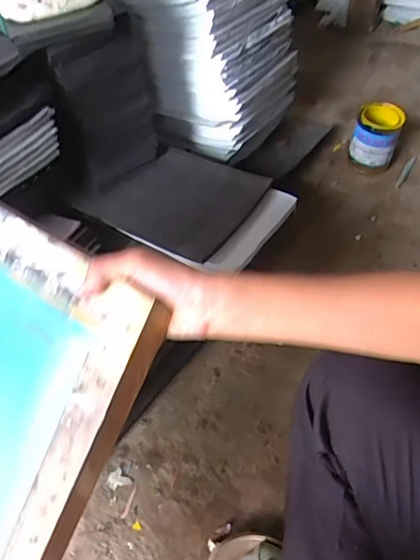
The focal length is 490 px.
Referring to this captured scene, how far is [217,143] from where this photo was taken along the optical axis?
3.891 ft

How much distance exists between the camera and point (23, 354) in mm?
460

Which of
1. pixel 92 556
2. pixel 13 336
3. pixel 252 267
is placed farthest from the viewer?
pixel 252 267

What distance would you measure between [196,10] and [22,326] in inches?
30.59

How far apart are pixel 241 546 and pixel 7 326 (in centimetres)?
42.5

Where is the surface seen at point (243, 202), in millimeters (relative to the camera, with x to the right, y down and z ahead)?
(70, -151, 1005)

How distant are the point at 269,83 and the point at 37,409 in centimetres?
98.1

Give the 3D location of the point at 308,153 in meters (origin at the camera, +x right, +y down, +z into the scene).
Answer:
(0.253, -0.318, 1.277)

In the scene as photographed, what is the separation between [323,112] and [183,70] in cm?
68.4

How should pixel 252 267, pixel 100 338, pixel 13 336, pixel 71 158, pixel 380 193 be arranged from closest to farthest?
pixel 100 338 → pixel 13 336 → pixel 71 158 → pixel 252 267 → pixel 380 193

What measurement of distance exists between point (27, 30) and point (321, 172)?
2.278 ft

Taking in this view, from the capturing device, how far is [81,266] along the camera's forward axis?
0.390m

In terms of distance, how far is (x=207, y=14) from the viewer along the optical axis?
3.224 ft

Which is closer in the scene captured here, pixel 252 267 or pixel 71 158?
pixel 71 158

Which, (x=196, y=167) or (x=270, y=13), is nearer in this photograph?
(x=196, y=167)

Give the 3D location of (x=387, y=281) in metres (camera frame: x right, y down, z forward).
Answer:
(0.131, 0.001, 0.353)

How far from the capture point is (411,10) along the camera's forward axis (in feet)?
6.221

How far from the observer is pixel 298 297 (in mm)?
361

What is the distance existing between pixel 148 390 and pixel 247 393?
171mm

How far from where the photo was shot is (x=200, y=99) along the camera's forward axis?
113.3cm

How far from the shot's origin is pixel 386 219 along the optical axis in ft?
3.700

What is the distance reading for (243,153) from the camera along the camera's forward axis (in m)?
1.224

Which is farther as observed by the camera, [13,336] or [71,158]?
[71,158]
